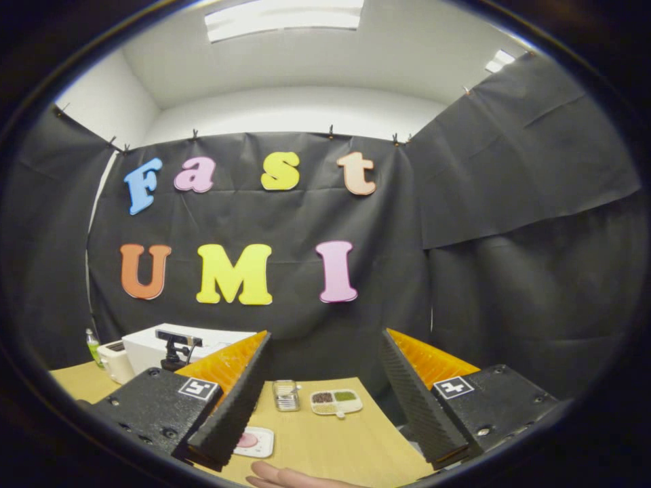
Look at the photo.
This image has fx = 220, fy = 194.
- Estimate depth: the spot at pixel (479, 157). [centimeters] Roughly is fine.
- I'd estimate 68 cm.
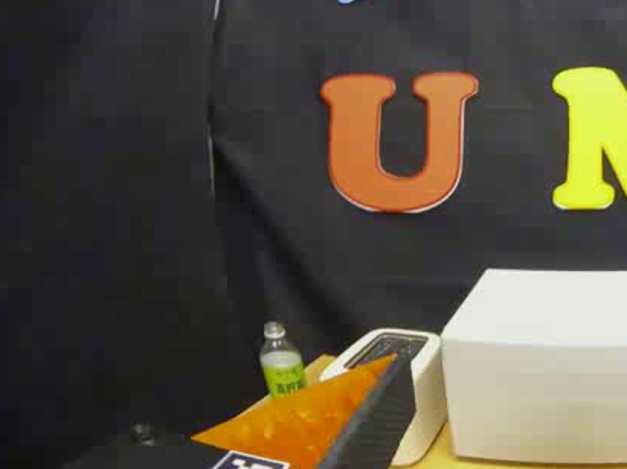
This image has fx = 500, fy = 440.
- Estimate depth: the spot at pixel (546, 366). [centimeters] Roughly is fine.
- I'd estimate 46 cm.
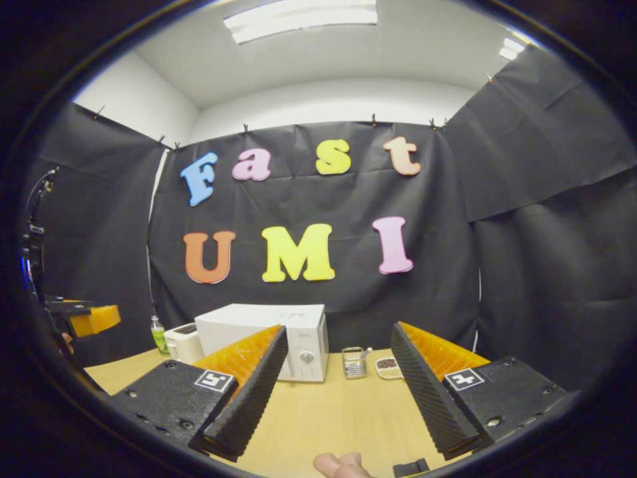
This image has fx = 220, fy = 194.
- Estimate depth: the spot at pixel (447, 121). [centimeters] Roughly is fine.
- I'd estimate 98 cm.
